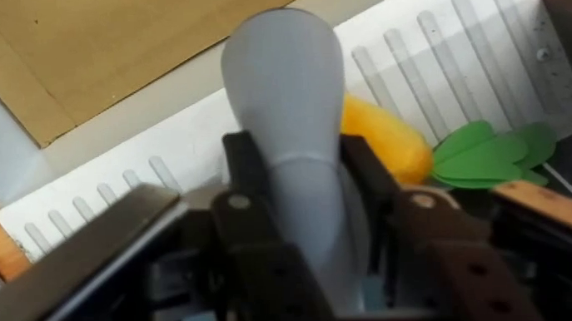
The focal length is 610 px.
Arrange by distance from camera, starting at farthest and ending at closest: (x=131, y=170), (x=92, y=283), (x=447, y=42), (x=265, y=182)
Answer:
(x=131, y=170)
(x=447, y=42)
(x=265, y=182)
(x=92, y=283)

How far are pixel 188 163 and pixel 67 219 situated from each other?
85 millimetres

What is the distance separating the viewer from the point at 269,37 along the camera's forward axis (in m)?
0.183

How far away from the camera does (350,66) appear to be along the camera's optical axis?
1.085 feet

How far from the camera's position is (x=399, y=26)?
0.322m

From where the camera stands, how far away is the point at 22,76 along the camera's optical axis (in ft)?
1.365

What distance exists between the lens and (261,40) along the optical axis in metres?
0.183

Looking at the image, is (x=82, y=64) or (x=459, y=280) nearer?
(x=459, y=280)

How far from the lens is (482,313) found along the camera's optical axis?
96mm

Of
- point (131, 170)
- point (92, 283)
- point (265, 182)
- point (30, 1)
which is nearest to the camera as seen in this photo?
point (92, 283)

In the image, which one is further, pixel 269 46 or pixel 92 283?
pixel 269 46

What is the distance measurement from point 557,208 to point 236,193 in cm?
6.4

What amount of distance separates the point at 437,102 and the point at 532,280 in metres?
0.223

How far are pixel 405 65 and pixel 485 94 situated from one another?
0.150ft

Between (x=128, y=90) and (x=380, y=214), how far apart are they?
12.69 inches

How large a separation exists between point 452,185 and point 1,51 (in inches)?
12.08

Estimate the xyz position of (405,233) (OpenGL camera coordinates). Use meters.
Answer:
(0.023, -0.014, -0.129)

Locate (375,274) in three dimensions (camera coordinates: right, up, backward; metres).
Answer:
(0.020, -0.026, -0.151)

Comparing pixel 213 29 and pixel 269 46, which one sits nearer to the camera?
pixel 269 46

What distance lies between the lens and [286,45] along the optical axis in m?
0.180

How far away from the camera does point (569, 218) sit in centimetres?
12.9

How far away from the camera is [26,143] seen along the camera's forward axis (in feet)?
1.417

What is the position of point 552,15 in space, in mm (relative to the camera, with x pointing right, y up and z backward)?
(130, 73, -318)
